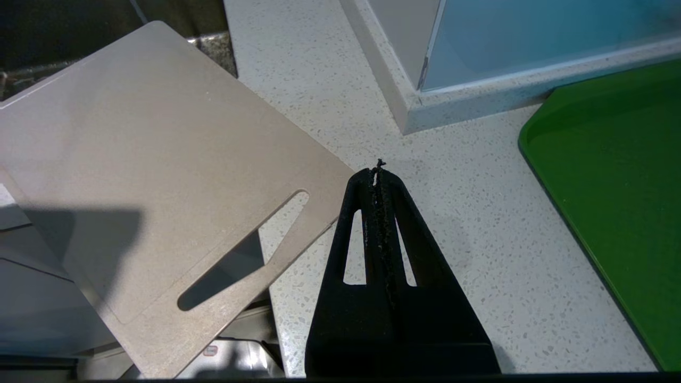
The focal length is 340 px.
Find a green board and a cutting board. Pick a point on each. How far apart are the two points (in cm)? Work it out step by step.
Green board: at (601, 133), depth ≈ 37.0 cm
Cutting board: at (155, 161), depth ≈ 35.0 cm
Gap across the image ≈ 47.6 cm
Depth gap = 37.0 - 35.0 = 2.0 cm
Distance = √(gap across the image² + depth gap²) = √(47.6² + 2.0²) = 47.6 cm
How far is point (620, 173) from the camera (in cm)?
34.7
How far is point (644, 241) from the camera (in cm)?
31.1
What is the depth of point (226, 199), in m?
0.331
